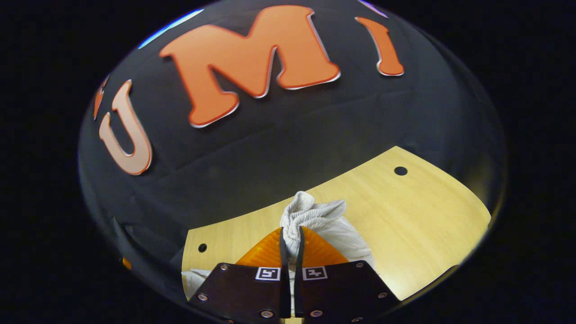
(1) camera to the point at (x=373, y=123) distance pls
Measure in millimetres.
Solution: 425 mm.
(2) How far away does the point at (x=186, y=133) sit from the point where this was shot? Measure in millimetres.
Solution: 278 mm.
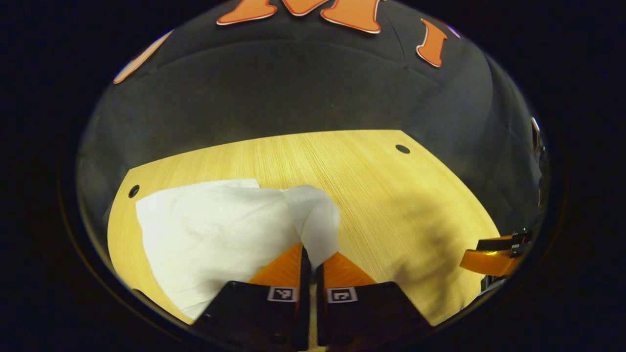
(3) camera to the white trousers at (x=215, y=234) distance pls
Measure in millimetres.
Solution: 182 mm.
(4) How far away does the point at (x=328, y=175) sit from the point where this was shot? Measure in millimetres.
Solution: 328 mm.
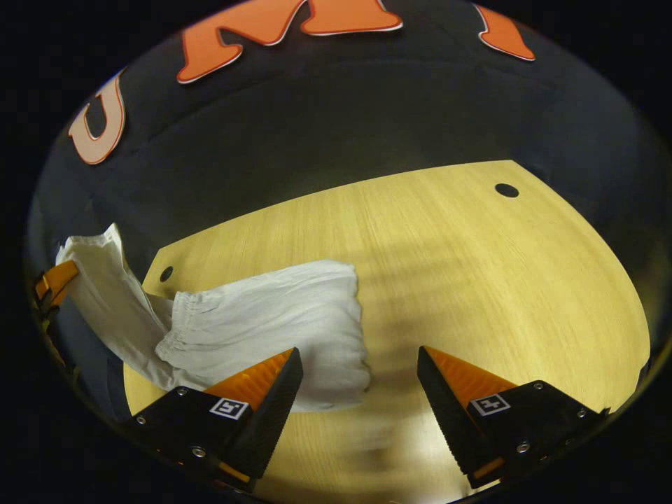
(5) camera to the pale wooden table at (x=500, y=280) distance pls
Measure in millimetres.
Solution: 244 mm.
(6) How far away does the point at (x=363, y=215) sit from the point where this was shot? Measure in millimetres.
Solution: 419 mm.
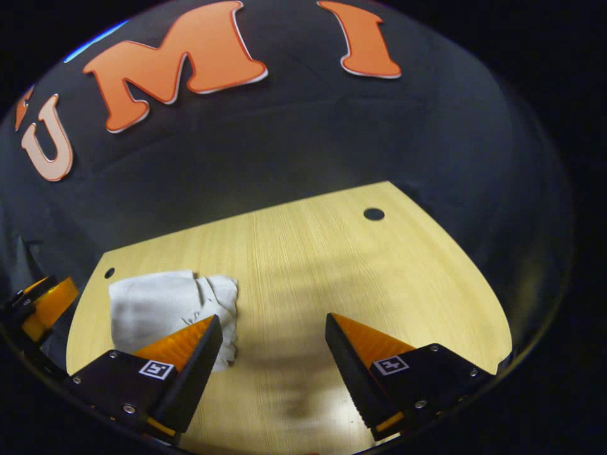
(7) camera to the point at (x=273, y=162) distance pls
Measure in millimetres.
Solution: 461 mm.
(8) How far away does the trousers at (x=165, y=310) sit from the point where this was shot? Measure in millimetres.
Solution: 284 mm.
